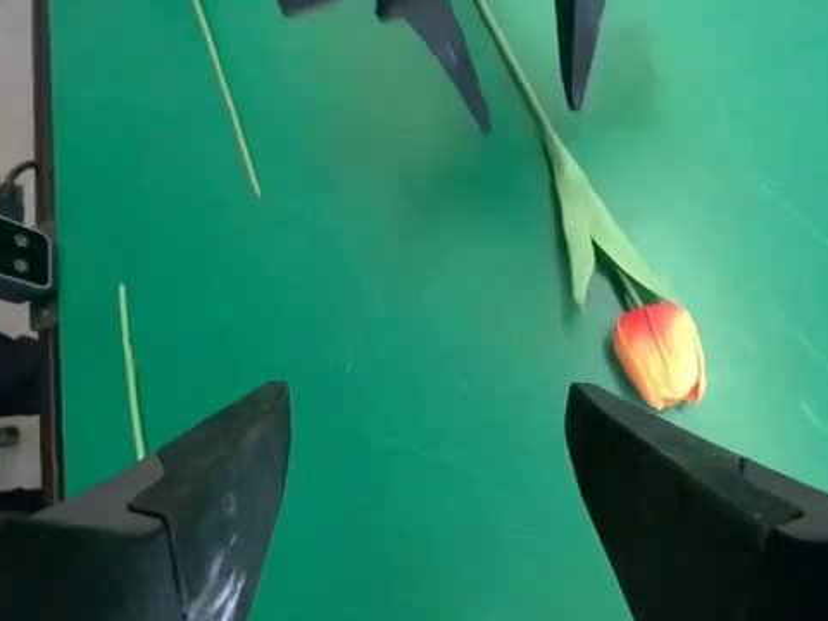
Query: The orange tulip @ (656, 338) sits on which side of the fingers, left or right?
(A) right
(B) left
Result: A
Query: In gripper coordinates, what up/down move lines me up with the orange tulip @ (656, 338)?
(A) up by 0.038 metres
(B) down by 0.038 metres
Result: B
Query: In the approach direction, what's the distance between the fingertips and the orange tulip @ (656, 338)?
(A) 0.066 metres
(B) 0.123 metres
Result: B
